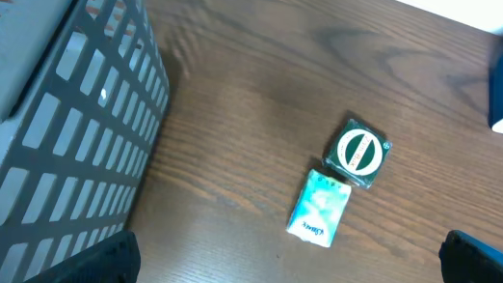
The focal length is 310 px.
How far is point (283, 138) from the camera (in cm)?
39.9
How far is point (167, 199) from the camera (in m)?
0.367
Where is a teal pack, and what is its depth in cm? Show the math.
Position in the image: (325, 194)
Edge pixels: (307, 240), (332, 178)
Span in the image = √((332 − 307)² + (240 − 178)²) = 67 px
True span ≈ 7.6 cm
Distance = focal length × true span / span in the image = 310 × 7.6 / 67 = 35.2 cm
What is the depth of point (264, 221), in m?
0.373
